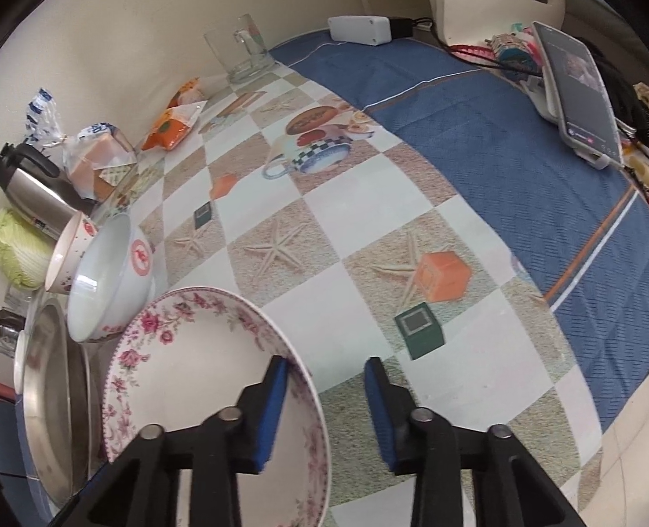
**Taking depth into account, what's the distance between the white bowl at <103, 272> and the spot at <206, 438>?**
Looks like 235 millimetres.

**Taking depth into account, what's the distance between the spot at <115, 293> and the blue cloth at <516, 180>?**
Looks like 281 millimetres.

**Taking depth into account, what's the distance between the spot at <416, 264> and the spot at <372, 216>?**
Looks like 42 millimetres.

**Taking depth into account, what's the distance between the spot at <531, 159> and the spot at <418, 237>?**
Looks like 122 millimetres.

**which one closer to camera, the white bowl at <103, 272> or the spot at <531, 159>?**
The spot at <531, 159> sits closer.

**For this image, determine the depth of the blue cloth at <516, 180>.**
Roughly 146 millimetres from the viewpoint.

